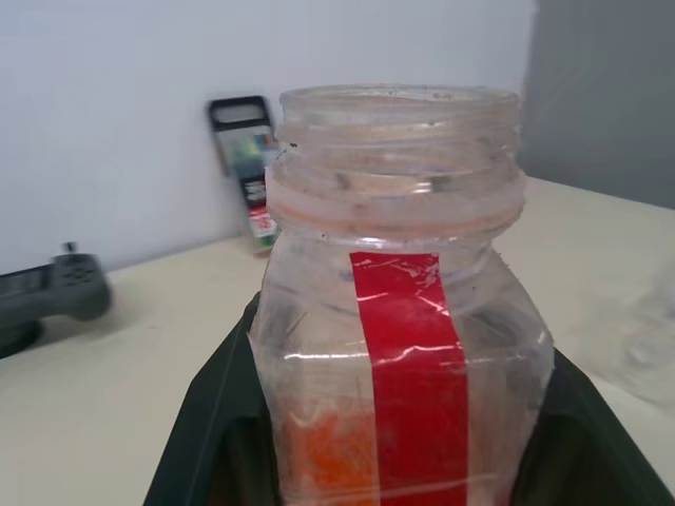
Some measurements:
> Find the distance between the spot at (60,270) and the camera. Use mm. Tell me briefly.
Maybe 392 mm.
> Find the distance between the spot at (253,142) and the camera. Use mm. Tell me briefly.
Maybe 535 mm.
> Find the distance between the spot at (514,484) and the camera. Use mm. Tell me briefly.
Maybe 65 mm.
> Find the distance between the spot at (247,249) and the camera. Use mm. Tell me briefly.
Maybe 553 mm.
> Find the distance between the spot at (415,408) and the camera. Use mm. Tell me briefly.
Maybe 59 mm.
> Find the distance between the spot at (580,406) and the camera. Use mm. Tell me briefly.
Maybe 63 mm.
> What is the distance between the camera and the spot at (409,478) in mm? Tell me briefly.
Maybe 61 mm.
